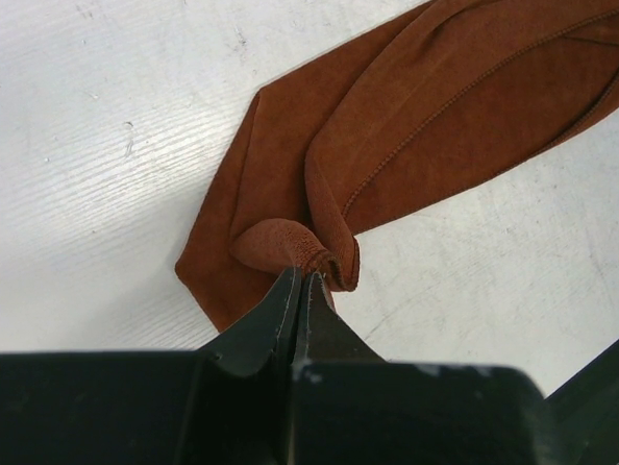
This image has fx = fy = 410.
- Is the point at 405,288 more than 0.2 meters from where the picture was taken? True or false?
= True
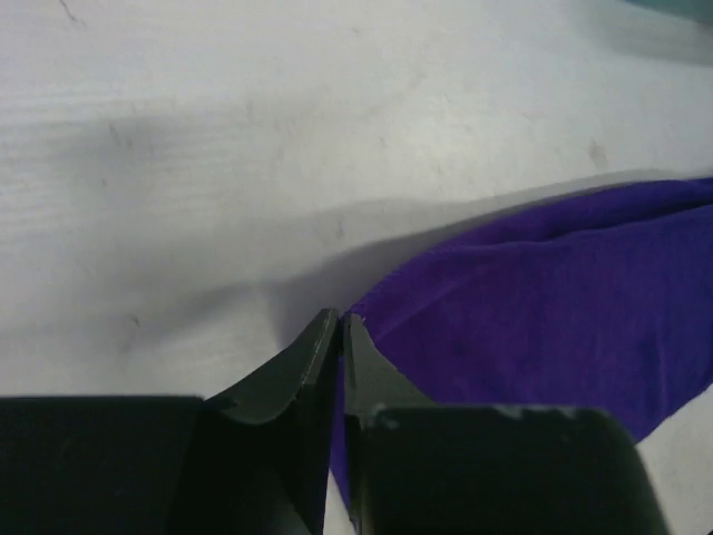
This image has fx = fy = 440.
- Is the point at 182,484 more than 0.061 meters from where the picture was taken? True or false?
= False
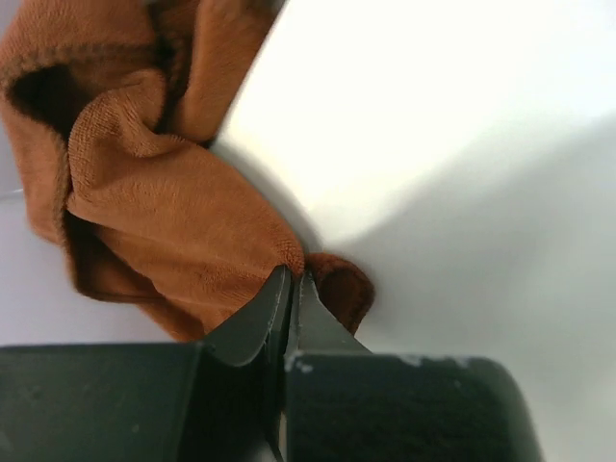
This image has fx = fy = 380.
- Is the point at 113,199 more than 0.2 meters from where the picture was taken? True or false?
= False
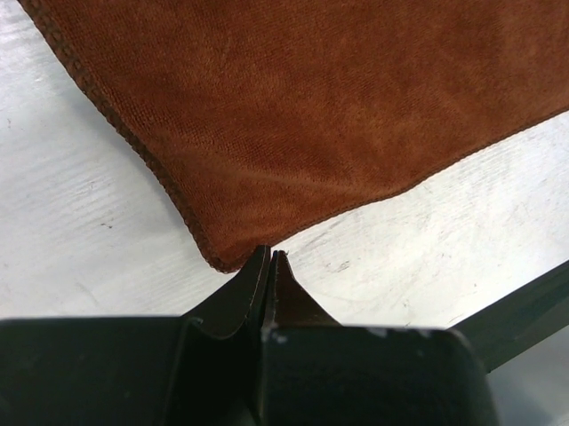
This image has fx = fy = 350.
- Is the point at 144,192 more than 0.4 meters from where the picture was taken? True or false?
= False
